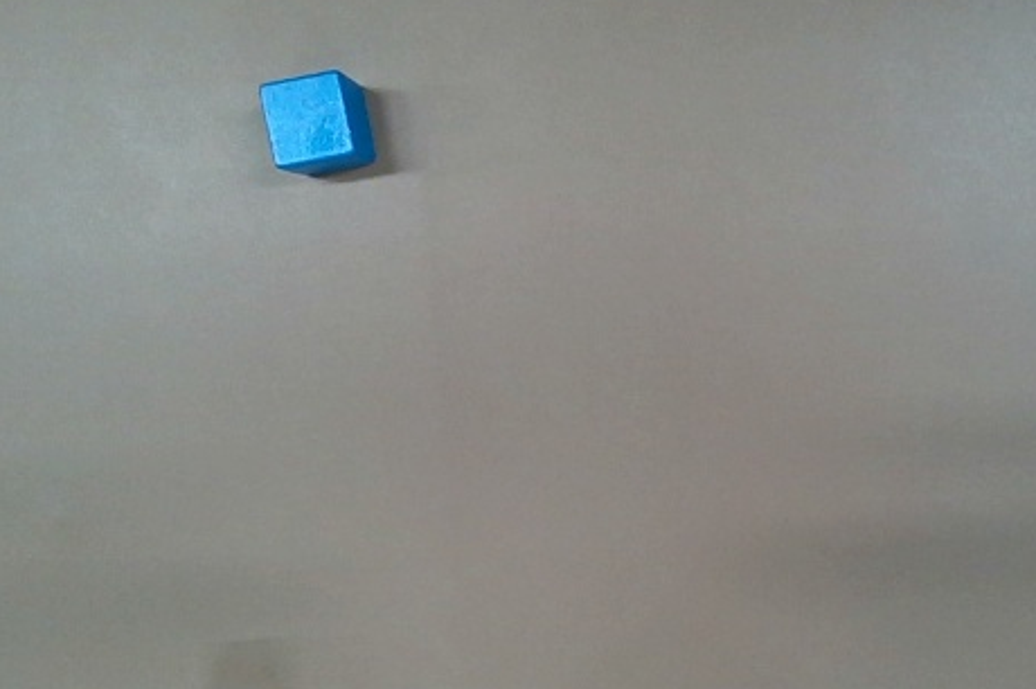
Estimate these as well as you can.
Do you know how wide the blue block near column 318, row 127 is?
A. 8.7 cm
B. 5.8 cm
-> B
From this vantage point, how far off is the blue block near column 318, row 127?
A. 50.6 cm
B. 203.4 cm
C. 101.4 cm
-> A
